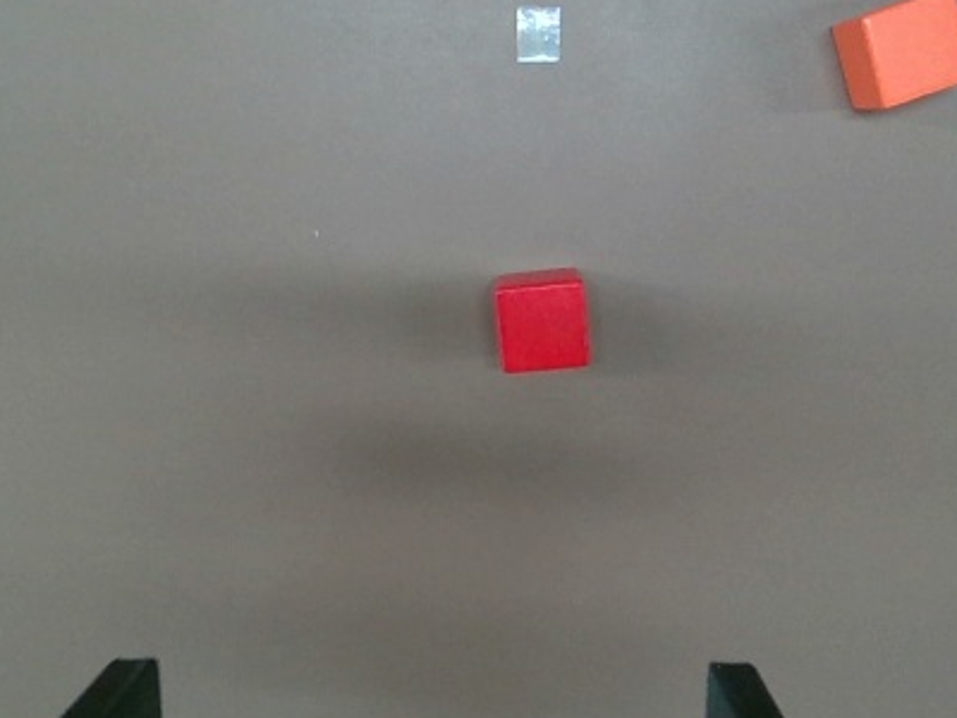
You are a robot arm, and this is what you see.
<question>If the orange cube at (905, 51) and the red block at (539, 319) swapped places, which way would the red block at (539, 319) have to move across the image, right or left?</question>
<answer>right</answer>
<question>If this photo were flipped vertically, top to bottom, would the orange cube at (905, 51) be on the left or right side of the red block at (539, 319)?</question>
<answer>right</answer>
